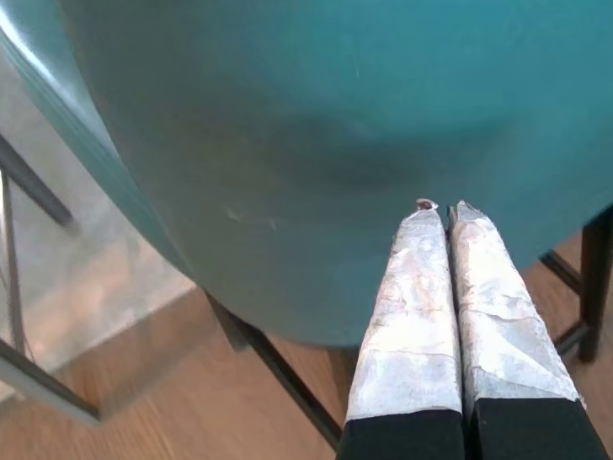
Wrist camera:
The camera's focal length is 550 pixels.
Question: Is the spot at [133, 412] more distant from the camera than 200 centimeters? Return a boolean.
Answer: false

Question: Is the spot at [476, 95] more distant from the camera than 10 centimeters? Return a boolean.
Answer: true

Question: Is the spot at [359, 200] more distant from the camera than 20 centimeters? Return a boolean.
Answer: false

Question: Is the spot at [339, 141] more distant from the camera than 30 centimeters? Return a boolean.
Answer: false

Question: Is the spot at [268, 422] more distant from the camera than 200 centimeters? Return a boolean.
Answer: false

